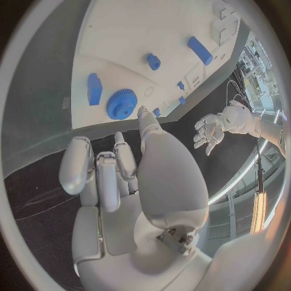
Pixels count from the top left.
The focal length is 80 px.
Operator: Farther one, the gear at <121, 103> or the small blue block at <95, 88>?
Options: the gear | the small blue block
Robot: the gear
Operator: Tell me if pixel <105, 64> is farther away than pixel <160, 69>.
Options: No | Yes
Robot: No
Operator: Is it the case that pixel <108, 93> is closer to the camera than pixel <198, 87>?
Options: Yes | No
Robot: Yes
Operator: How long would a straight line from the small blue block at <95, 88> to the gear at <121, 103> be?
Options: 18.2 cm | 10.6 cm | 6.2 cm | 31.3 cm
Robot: 6.2 cm
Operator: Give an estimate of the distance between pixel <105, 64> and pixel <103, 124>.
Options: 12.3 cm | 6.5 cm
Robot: 12.3 cm
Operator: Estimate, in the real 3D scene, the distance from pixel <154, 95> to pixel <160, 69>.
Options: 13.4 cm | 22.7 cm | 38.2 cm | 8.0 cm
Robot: 8.0 cm
